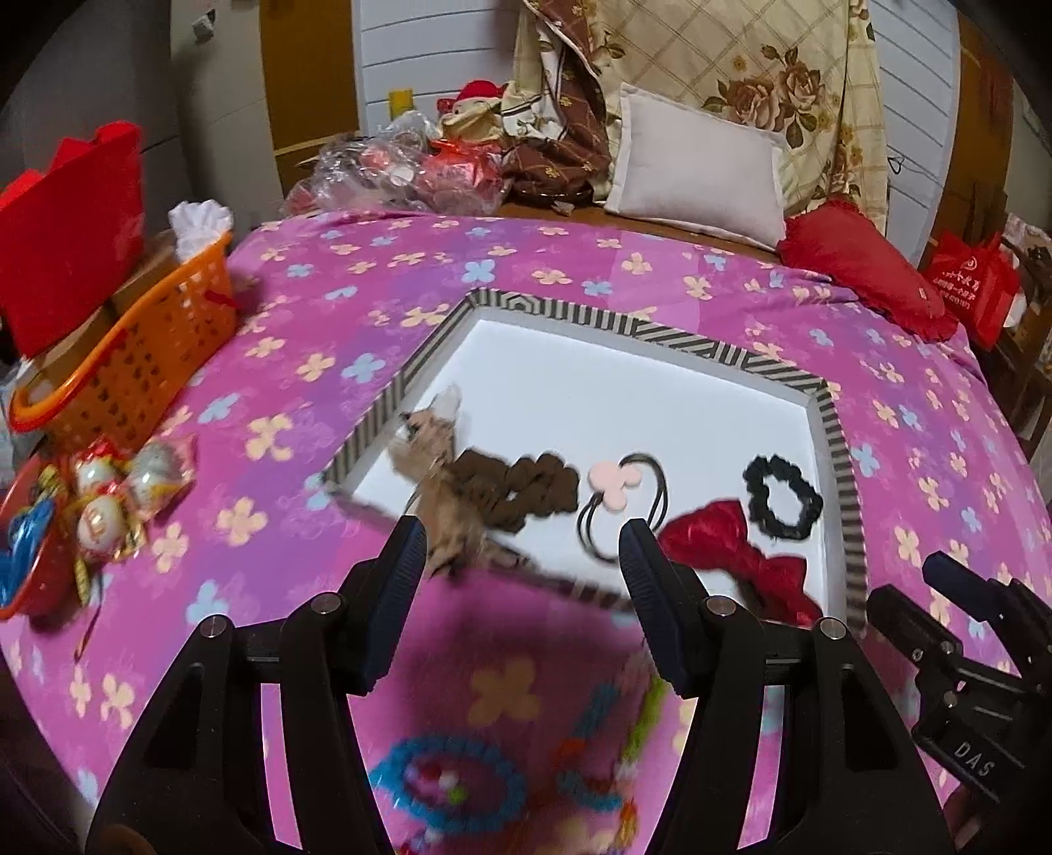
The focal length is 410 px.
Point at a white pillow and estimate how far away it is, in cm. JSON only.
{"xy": [697, 171], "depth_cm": 65.9}
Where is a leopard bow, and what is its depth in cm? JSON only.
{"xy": [430, 440], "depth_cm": 23.6}
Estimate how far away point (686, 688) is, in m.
0.062
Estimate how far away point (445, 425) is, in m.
0.262
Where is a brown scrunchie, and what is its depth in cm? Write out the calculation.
Pixel: (520, 486)
Opposite edges: (510, 533), (513, 463)
Apparent span = √((513 - 510)² + (533 - 463)²) = 70 px
Real span ≈ 4.1 cm
Distance = focal length · real span / apparent span = 410 · 4.1 / 70 = 24.0 cm
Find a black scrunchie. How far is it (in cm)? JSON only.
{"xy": [783, 496], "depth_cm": 24.5}
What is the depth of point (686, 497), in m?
0.248
